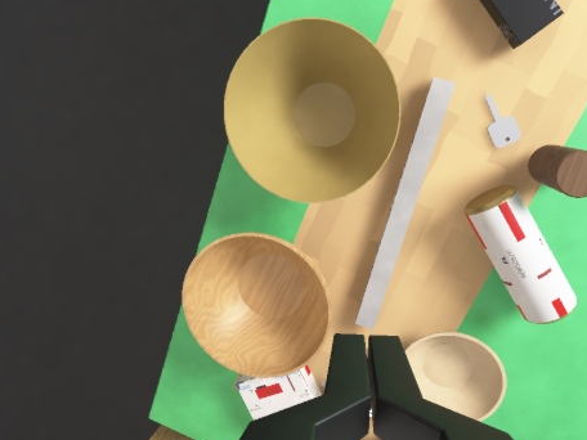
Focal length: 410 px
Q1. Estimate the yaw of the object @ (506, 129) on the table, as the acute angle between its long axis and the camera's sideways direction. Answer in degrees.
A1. roughly 62°

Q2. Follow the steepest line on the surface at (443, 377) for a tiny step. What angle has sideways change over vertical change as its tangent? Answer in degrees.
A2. roughly 90°

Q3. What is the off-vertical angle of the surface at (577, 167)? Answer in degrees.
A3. roughly 90°

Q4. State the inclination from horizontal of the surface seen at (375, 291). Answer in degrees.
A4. roughly 1°

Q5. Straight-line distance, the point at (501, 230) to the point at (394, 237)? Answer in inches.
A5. roughly 4.1 inches

